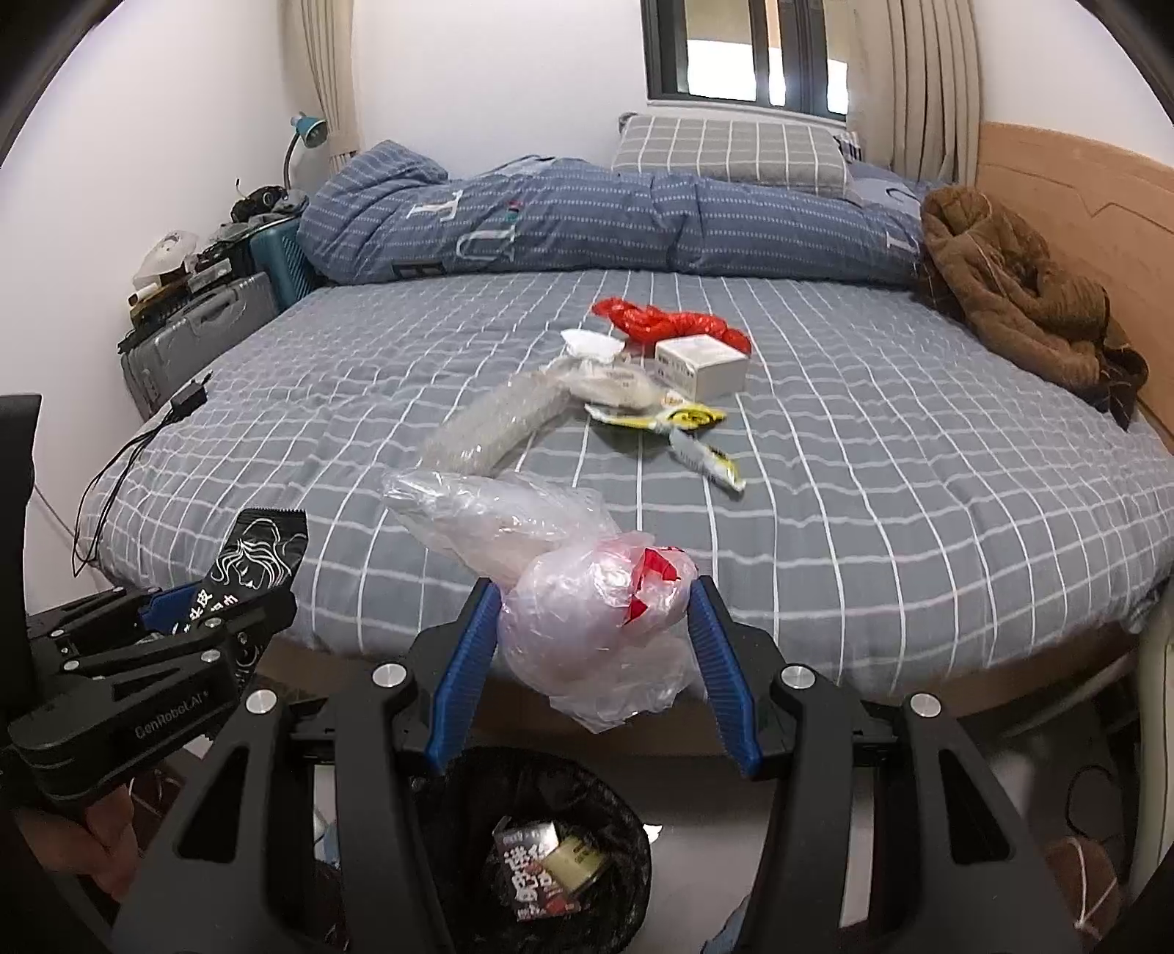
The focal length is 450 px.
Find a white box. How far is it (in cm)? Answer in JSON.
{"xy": [695, 365], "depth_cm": 41.6}
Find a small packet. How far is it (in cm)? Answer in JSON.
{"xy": [690, 412], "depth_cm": 41.7}
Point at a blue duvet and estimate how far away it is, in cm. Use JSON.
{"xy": [389, 220], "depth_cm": 94.4}
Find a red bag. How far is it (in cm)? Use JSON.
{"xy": [650, 326], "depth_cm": 52.3}
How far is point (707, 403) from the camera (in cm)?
43.7
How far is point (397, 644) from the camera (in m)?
0.275
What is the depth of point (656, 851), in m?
0.488
